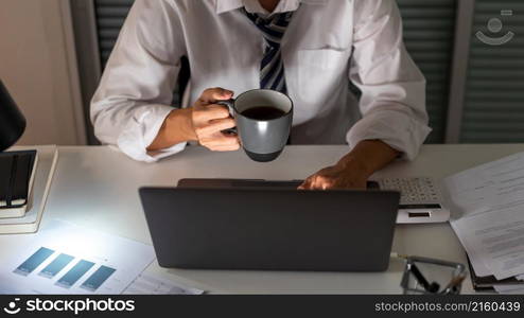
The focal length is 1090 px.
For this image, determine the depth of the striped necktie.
1.94 metres
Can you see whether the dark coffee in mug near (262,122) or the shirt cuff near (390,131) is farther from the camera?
the shirt cuff
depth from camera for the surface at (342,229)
1.47 metres
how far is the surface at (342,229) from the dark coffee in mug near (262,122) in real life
0.20 metres
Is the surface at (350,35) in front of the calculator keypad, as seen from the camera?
no
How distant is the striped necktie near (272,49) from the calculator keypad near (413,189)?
0.42 metres
